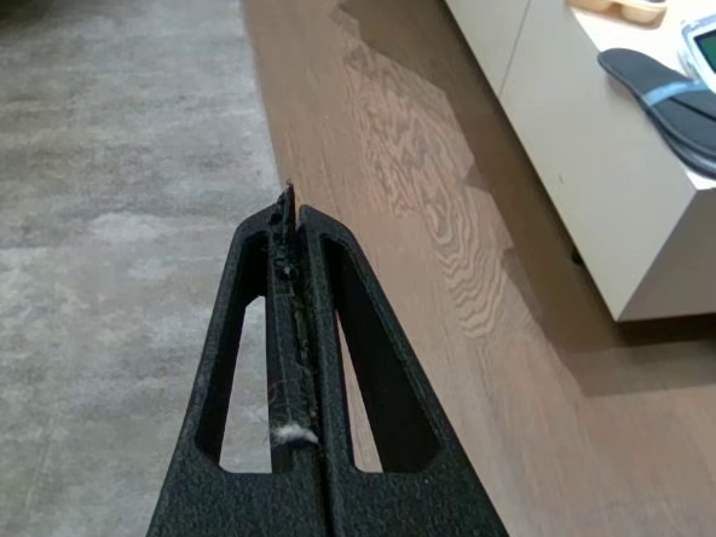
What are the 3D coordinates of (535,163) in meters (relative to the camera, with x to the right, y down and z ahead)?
(0.323, -0.195, 1.551)

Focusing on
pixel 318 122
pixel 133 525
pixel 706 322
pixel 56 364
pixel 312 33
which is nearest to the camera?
pixel 133 525

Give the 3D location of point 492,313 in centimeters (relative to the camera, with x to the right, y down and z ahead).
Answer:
(22.8, 8.2, 143.1)

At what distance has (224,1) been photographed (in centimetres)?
197.9

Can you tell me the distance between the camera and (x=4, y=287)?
131.3 cm

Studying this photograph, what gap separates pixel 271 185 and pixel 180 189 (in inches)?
7.15

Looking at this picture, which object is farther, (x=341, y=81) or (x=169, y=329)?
(x=341, y=81)

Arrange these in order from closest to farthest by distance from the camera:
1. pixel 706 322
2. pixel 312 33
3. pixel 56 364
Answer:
pixel 56 364
pixel 706 322
pixel 312 33

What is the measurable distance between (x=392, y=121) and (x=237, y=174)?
38.0cm

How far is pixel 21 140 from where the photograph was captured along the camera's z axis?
61.36 inches

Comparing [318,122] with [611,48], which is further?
[318,122]

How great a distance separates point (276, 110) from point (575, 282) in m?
0.714

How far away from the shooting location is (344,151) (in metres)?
1.659

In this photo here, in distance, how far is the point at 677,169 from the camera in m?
1.135

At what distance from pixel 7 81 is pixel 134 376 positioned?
86.6 cm

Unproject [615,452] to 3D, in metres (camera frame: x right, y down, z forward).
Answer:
(0.387, 0.287, 1.283)

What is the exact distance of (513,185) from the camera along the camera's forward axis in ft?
5.427

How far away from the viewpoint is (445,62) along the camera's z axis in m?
1.910

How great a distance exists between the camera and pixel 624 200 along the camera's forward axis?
1.263 m

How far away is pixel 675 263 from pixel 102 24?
1387 millimetres

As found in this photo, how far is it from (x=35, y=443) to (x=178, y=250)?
445 mm

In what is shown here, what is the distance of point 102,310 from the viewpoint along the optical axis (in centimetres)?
131.3

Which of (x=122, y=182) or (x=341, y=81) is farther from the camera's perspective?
(x=341, y=81)
